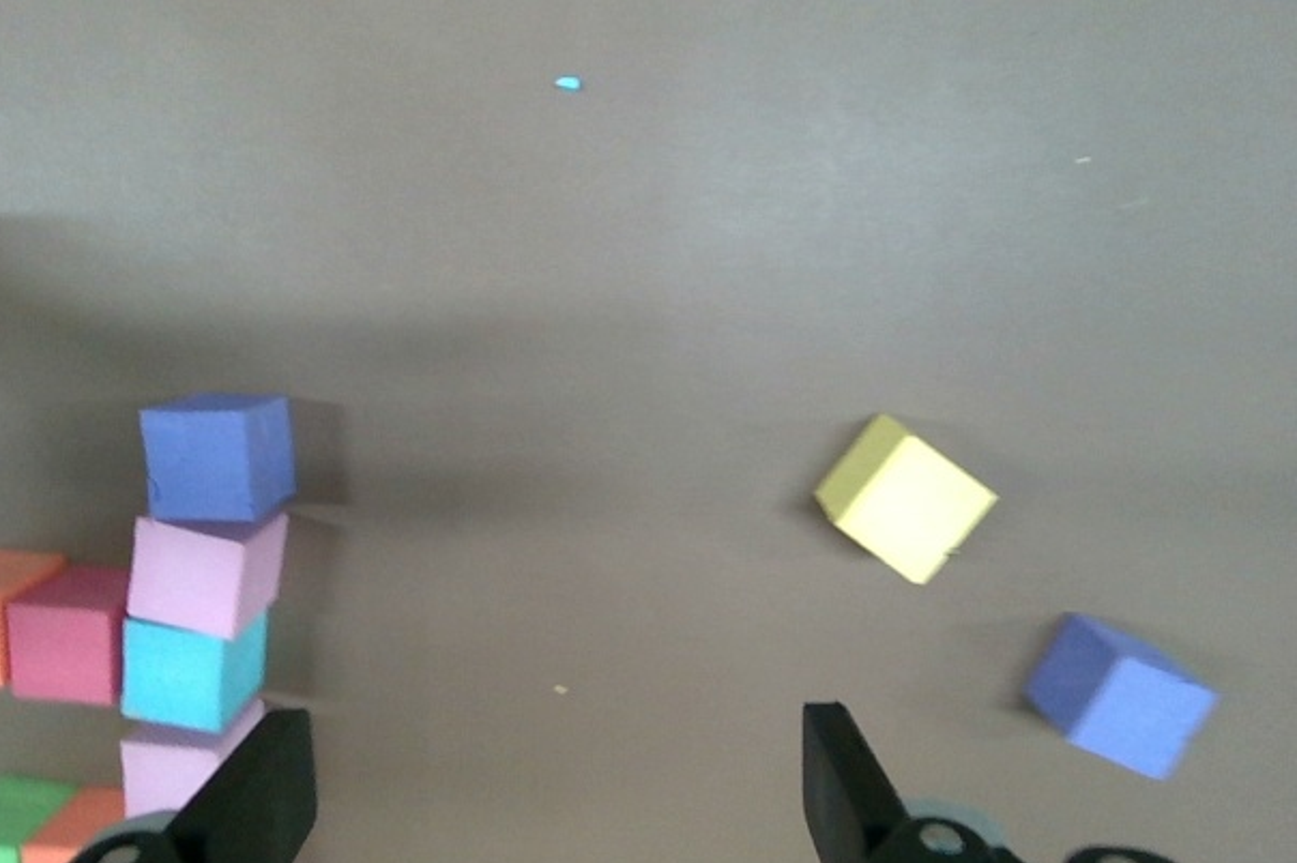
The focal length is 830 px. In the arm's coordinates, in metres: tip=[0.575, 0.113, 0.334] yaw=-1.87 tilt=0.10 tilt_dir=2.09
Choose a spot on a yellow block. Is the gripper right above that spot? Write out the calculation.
Yellow block: at (894, 494)
Going straight down, the gripper lands at: (628, 407)
Offset right in the image ≈ 0.143 m
Offset up in the image ≈ -0.036 m
Image right, in the arm's axes = (cos(yaw), sin(yaw)) = (cos(-1.87), sin(-1.87)) = (-0.295, -0.956)
Image up, in the arm's axes = (-sin(yaw), cos(yaw)) = (0.956, -0.295)
Move = offset right · image right + offset up · image up = 0.143 · (-0.295, -0.956) + (-0.036) · (0.956, -0.295) = (-0.077, -0.126) m
Target = tip + move = (0.575, 0.113) + (-0.077, -0.126) = (0.498, -0.013) m
Length of the move = √((-0.077)² + (-0.126)²) = 0.148 m
Lined up (within 0.02 m)? 0.148 ≥ 0.02, so no
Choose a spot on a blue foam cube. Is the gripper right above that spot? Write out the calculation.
Blue foam cube: at (1121, 700)
Going straight down, the gripper lands at: (628, 407)
Offset right in the image ≈ 0.275 m
Offset up in the image ≈ -0.157 m
Image right, in the arm's axes = (cos(yaw), sin(yaw)) = (cos(-1.87), sin(-1.87)) = (-0.295, -0.956)
Image up, in the arm's axes = (-sin(yaw), cos(yaw)) = (0.956, -0.295)
Move = offset right · image right + offset up · image up = 0.275 · (-0.295, -0.956) + (-0.157) · (0.956, -0.295) = (-0.231, -0.217) m
Target = tip + move = (0.575, 0.113) + (-0.231, -0.217) = (0.344, -0.104) m
Length of the move = √((-0.231)² + (-0.217)²) = 0.317 m
Lined up (within 0.02 m)? 0.317 ≥ 0.02, so no
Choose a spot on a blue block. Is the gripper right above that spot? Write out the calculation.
Blue block: at (220, 451)
Going straight down, the gripper lands at: (628, 407)
Offset right in the image ≈ -0.219 m
Offset up in the image ≈ -0.013 m
Image right, in the arm's axes = (cos(yaw), sin(yaw)) = (cos(-1.87), sin(-1.87)) = (-0.295, -0.956)
Image up, in the arm's axes = (-sin(yaw), cos(yaw)) = (0.956, -0.295)
Move = offset right · image right + offset up · image up = -0.219 · (-0.295, -0.956) + (-0.013) · (0.956, -0.295) = (0.052, 0.213) m
Target = tip + move = (0.575, 0.113) + (0.052, 0.213) = (0.627, 0.326) m
Length of the move = √(0.052² + 0.213²) = 0.219 m
Lined up (within 0.02 m)? 0.219 ≥ 0.02, so no
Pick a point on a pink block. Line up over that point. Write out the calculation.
Pink block: at (207, 580)
Going straight down, the gripper lands at: (628, 407)
Offset right in the image ≈ -0.234 m
Offset up in the image ≈ -0.087 m
Image right, in the arm's axes = (cos(yaw), sin(yaw)) = (cos(-1.87), sin(-1.87)) = (-0.295, -0.956)
Image up, in the arm's axes = (-sin(yaw), cos(yaw)) = (0.956, -0.295)
Move = offset right · image right + offset up · image up = -0.234 · (-0.295, -0.956) + (-0.087) · (0.956, -0.295) = (-0.014, 0.249) m
Target = tip + move = (0.575, 0.113) + (-0.014, 0.249) = (0.561, 0.362) m
Length of the move = √((-0.014)² + 0.249²) = 0.249 m
Lined up before the move (within 0.02 m)? 0.249 ≥ 0.02, so no
